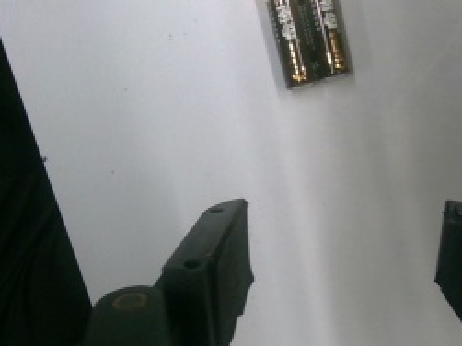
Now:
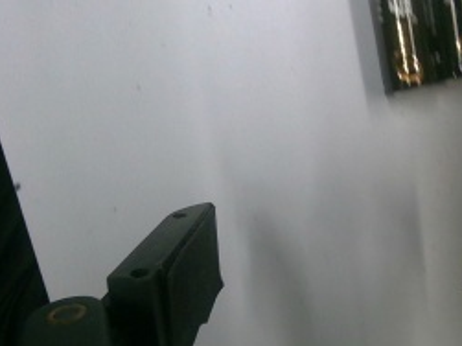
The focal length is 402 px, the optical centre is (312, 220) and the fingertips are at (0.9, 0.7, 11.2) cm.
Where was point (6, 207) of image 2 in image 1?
[16, 188]
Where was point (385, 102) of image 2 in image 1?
[288, 93]
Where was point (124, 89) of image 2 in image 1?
[116, 91]
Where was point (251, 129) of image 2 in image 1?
[203, 120]
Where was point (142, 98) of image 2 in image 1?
[129, 98]
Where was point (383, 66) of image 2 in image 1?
[283, 70]
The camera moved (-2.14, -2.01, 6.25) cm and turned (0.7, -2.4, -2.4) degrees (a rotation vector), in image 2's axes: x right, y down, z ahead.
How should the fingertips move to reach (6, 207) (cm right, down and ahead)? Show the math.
Match in image 1: (16, 188)
Lens distortion: small
With the camera's turn undone = (16, 188) rotated by (-0.7, 2.4, 2.4) degrees = (43, 182)
Shift in x = 43 - 6 = 37 px
Pixels from centre = 43 - 312 = -269 px
Depth = (focal length * move right - pixels from centre * move ahead) / shift = (402 * (-2.14) - (-269) * 6.25) / 37 = (-860.28 - (-1681.25)) / 37 = 820.97 / 37 = 22.2 cm
Right of the camera: about -17.1 cm
Down from the camera: about -0.8 cm
Offset = (right, down, depth) - fingertips = (-17.1, -0.8, 22.2) - (0.9, 0.7, 11.2) = (-18.0, -1.5, 11.0) cm
Would the fingertips close on that exact spot? no
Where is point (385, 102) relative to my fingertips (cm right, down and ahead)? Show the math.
Match in image 1: (288, 93)
Lens distortion: small
With the camera's turn undone = (288, 93) rotated by (-0.7, 2.4, 2.4) degrees = (310, 98)
Shift in x = 310 - 385 = -75 px
Pixels from centre = 310 - 312 = -2 px
Depth = (focal length * move right - pixels from centre * move ahead) / shift = (402 * (-2.14) - (-2) * 6.25) / (-75) = (-860.28 - (-12.5)) / (-75) = -847.78 / (-75) = 11.3 cm
Right of the camera = (x - centre x) * depth / focal length = (385 - 312) * 11.3 / 402 = 2.1 cm
Down from the camera = (y - centre y) * depth / focal length = (102 - 220) * 11.3 / 402 = -3.3 cm
Offset = (right, down, depth) - fingertips = (2.1, -3.3, 11.3) - (0.9, 0.7, 11.2) = (1.2, -4.0, 0.1) cm
Would the fingertips close on that exact spot? no
